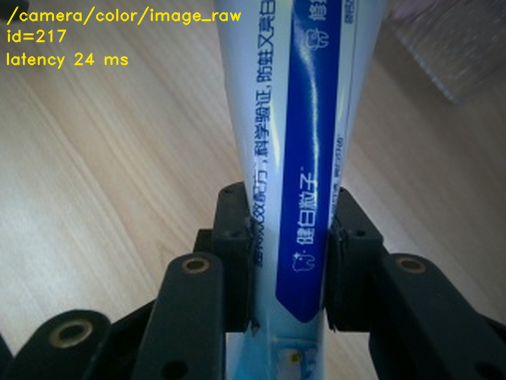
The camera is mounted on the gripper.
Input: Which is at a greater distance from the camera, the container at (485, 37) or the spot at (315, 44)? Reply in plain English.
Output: Seen from the camera, of the container at (485, 37) and the spot at (315, 44) the further one is the container at (485, 37).
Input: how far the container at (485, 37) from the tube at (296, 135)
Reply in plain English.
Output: A string stretched from the container at (485, 37) to the tube at (296, 135) would measure 15.4 centimetres.
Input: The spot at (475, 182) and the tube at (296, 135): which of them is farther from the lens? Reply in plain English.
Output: Of the spot at (475, 182) and the tube at (296, 135), the one with the larger depth is the spot at (475, 182).
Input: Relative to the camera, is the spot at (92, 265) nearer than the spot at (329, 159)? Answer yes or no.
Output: no
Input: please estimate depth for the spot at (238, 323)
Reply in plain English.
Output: The depth of the spot at (238, 323) is 8.2 centimetres.
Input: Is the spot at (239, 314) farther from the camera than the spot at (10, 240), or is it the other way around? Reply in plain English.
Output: Between the spot at (10, 240) and the spot at (239, 314), the one that lies farther from the camera is the spot at (10, 240).
